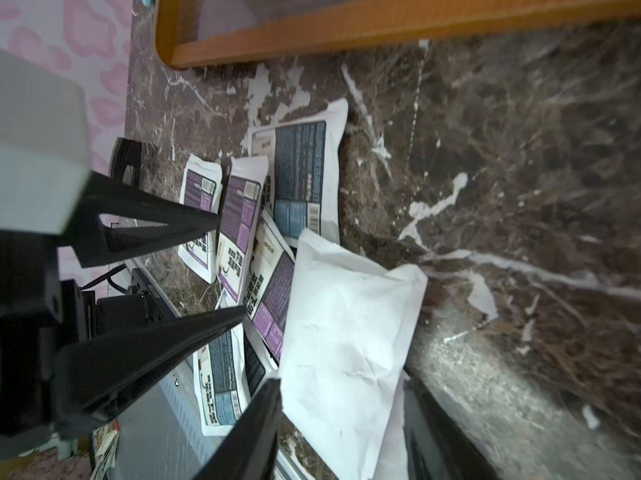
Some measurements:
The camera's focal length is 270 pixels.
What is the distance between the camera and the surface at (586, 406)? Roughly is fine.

Looks like 4in.

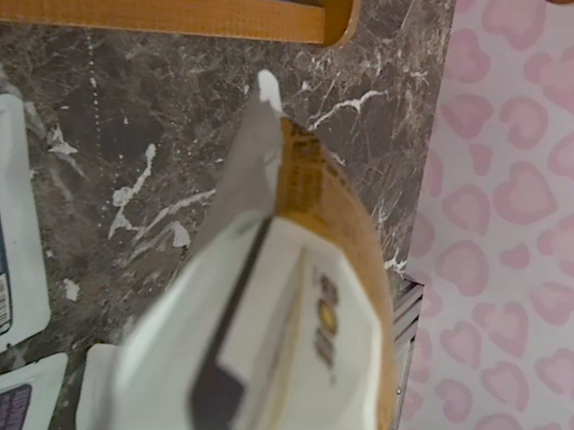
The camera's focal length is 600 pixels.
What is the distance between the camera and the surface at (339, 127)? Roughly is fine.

Looks like 18in.

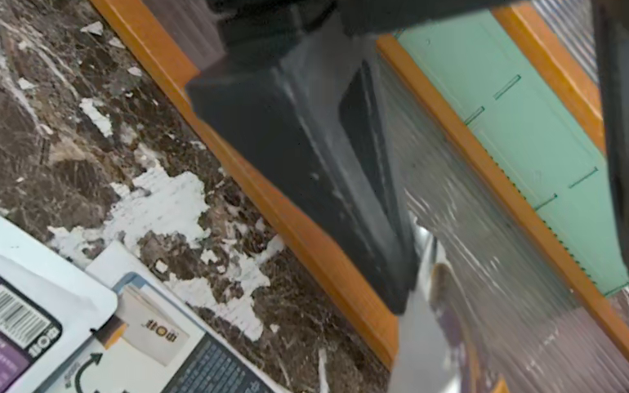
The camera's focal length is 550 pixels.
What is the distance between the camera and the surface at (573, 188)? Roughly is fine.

Looks like 15in.

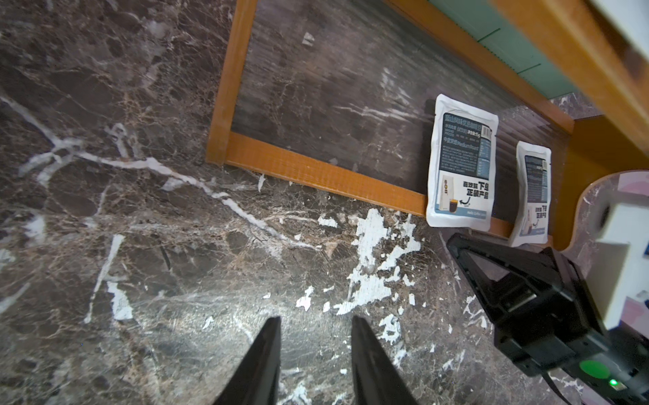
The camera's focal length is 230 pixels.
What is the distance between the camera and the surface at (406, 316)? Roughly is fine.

Looks like 10in.

